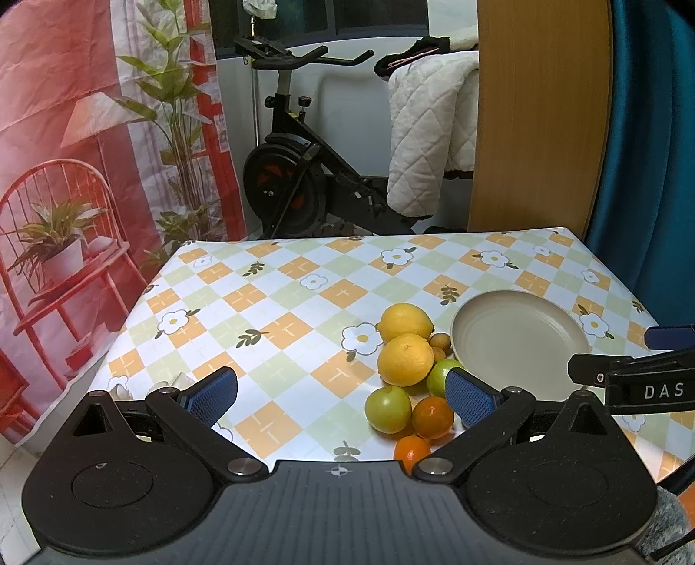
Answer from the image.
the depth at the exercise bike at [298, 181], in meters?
1.289 m
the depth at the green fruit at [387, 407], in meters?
0.292 m
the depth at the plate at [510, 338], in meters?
0.385 m
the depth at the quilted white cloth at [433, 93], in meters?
0.726 m
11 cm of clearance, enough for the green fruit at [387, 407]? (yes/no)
Yes
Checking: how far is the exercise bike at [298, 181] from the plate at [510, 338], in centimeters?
111.8 cm
